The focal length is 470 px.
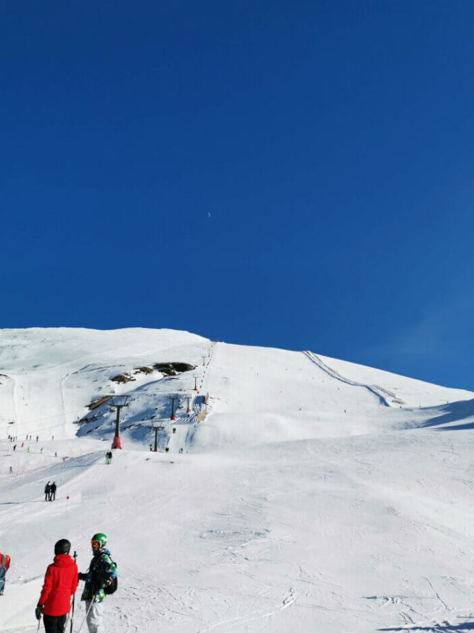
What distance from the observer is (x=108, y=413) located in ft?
192

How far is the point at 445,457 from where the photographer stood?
24542 millimetres

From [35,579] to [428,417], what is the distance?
44077 millimetres

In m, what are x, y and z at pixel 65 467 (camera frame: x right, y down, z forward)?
(-9.75, 8.62, 26.66)

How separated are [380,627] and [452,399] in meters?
73.0

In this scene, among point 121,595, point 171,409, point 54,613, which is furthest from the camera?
point 171,409

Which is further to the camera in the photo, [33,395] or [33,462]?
[33,395]

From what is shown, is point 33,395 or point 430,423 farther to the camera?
point 33,395

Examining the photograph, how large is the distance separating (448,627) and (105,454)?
74.6ft

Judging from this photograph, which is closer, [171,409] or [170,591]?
[170,591]

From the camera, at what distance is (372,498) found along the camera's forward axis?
17799mm

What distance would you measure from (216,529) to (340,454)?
13.7 metres

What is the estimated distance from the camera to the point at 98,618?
20.0 ft

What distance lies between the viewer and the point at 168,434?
4500cm

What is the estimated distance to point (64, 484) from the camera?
21523mm

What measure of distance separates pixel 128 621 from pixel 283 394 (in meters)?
59.2

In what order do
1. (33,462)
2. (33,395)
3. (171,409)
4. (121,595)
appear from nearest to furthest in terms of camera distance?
1. (121,595)
2. (33,462)
3. (171,409)
4. (33,395)

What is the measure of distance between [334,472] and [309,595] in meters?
13.6

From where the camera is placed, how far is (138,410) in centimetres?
5623

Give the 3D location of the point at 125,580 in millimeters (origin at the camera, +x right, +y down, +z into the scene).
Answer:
(-2406, 5691, 10096)

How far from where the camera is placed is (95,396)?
68.9 meters

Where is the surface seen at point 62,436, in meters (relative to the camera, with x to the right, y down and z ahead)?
(-19.95, 13.84, 53.73)

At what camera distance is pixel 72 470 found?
81.5 feet
